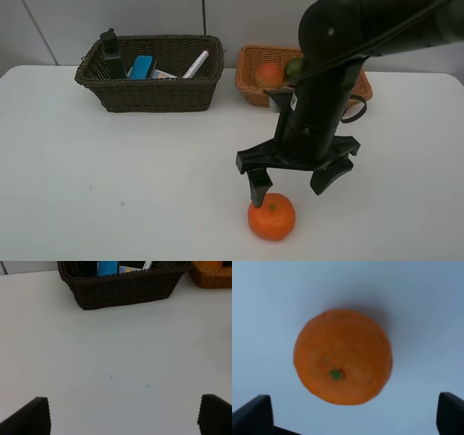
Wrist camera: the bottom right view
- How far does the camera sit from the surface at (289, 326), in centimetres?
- about 20.1 centimetres
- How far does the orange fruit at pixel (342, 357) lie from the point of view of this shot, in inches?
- about 5.8 inches
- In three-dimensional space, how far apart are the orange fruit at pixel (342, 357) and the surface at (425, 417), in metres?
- about 0.141 metres
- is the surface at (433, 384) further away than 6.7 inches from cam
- yes
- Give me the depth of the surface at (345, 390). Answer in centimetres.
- about 15.6 centimetres
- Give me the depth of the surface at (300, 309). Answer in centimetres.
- about 19.2 centimetres
